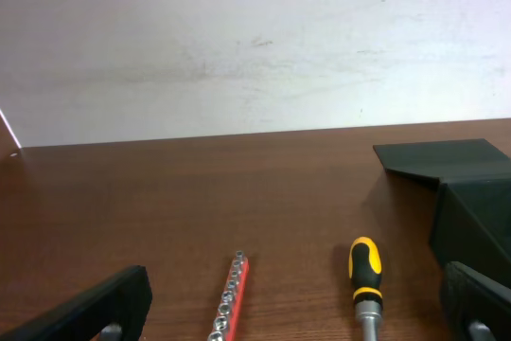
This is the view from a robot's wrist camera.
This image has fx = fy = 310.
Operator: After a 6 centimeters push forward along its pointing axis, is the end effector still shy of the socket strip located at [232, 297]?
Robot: Yes
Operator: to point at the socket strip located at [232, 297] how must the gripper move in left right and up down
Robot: Left: 5.6 centimeters and down: 14.4 centimeters
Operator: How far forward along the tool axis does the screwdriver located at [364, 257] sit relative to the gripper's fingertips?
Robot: 15.3 centimeters
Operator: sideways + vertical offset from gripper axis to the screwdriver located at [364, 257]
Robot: Right: 6.4 centimeters and down: 12.7 centimeters
